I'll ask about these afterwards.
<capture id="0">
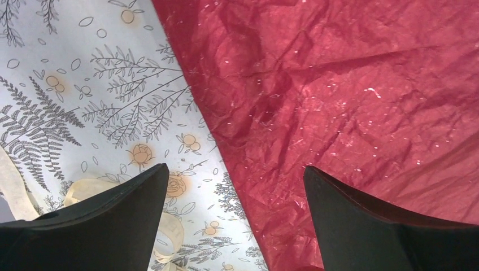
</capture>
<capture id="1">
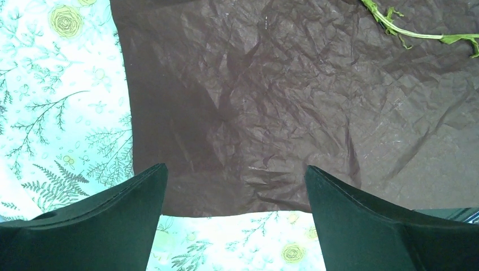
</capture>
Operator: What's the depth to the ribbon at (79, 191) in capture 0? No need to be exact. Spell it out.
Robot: Twenty-one centimetres
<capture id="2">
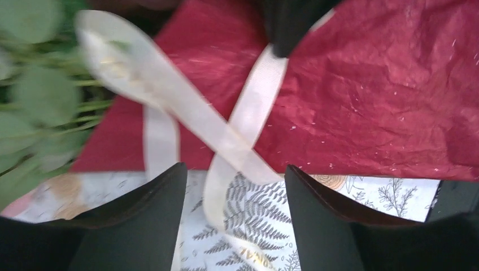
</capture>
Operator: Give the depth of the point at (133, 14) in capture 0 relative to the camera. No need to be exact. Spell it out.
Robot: Sixteen centimetres
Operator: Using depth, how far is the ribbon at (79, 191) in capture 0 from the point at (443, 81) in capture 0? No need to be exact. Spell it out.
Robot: Thirty centimetres
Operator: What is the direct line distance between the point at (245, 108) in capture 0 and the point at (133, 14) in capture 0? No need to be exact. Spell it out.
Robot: Ten centimetres
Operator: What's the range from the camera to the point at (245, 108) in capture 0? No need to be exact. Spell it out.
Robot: Eighteen centimetres
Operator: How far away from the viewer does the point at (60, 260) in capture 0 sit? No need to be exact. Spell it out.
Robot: Six centimetres
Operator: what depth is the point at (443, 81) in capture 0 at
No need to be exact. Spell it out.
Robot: Eighteen centimetres
